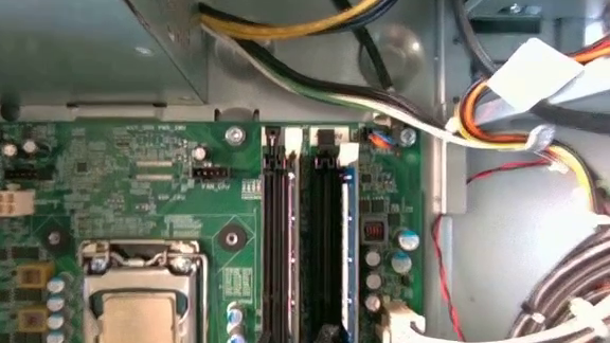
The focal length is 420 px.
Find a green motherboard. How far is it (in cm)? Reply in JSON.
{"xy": [135, 180], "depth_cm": 17.9}
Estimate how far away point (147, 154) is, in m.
0.18
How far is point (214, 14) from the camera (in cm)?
16.3
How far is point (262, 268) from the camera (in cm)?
17.8
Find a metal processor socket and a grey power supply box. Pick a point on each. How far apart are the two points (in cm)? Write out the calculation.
Metal processor socket: at (139, 334), depth ≈ 17.3 cm
Grey power supply box: at (38, 12), depth ≈ 8.6 cm
Difference in the image plane ≈ 9.8 cm
Depth difference = 17.3 − 8.6 = 8.7 cm
Total distance = √(difference in the image plane² + depth difference²) = √(9.8² + 8.7²) = 13.1 cm
